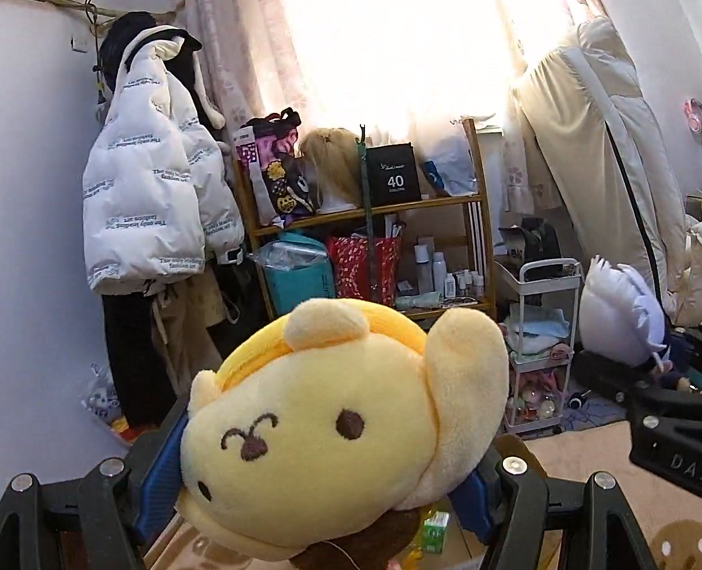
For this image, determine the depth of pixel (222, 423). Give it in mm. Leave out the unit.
76

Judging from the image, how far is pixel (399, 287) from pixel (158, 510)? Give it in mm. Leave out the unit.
1121

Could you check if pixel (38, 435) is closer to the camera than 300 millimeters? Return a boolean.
False

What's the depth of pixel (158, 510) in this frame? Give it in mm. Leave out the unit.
58

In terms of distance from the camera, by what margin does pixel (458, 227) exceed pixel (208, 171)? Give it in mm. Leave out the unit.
384

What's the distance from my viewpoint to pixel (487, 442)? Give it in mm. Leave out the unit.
72

